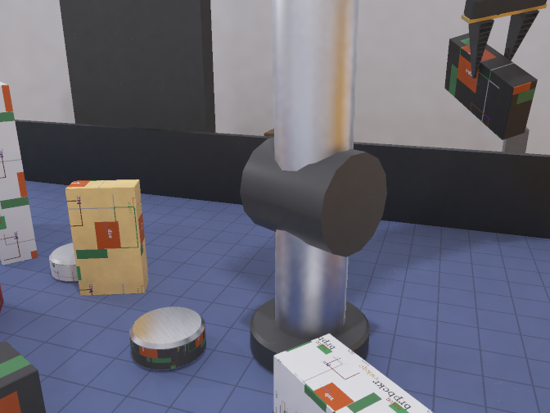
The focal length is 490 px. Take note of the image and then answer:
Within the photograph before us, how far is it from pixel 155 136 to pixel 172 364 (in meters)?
0.672

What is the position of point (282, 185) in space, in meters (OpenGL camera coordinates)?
(0.008, 0.020, -0.478)

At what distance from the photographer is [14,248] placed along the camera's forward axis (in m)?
0.791

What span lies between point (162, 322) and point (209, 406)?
0.396ft

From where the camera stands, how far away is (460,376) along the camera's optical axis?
52.5cm

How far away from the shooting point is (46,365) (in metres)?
0.546

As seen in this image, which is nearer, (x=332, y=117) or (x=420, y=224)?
(x=332, y=117)

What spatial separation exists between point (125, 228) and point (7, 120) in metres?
0.263

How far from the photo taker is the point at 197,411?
0.478 metres

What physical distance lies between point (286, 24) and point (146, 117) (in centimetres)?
124.7

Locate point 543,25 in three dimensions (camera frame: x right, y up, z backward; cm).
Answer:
(137.5, 92.3, -247.5)

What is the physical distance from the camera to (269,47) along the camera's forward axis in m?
2.637

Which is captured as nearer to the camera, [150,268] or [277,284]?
[277,284]

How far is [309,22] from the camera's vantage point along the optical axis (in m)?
0.425

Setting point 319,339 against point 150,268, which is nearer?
point 319,339

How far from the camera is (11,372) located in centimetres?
42.7

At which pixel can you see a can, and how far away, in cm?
[168, 338], 53.4 cm

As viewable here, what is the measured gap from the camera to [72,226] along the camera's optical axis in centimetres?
66.0
